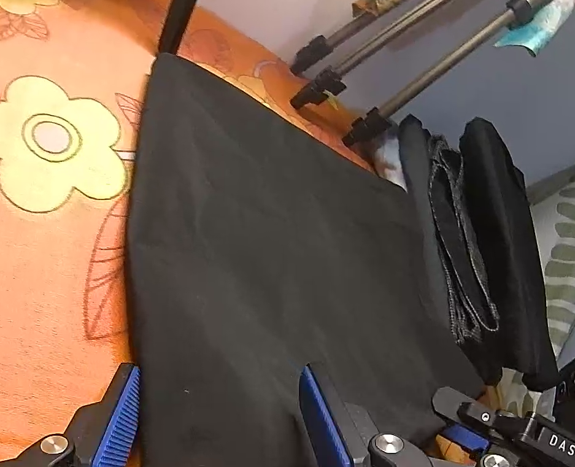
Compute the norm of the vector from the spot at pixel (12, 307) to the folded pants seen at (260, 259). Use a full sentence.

The direct distance between the spot at pixel (12, 307) and the folded pants seen at (260, 259) works out to 0.106 meters.

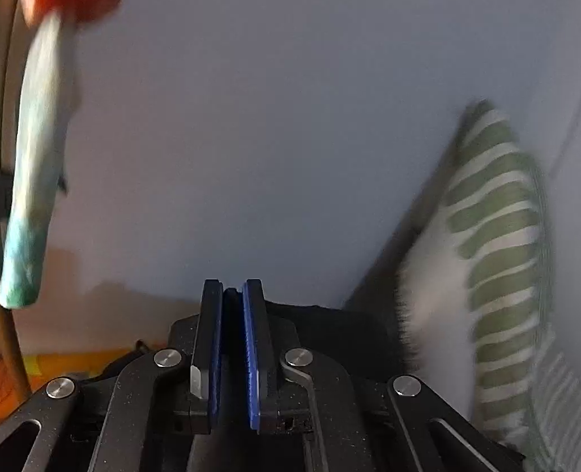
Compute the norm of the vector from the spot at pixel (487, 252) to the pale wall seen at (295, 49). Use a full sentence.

The direct distance between the spot at pixel (487, 252) and the pale wall seen at (295, 49) works out to 0.396 meters.

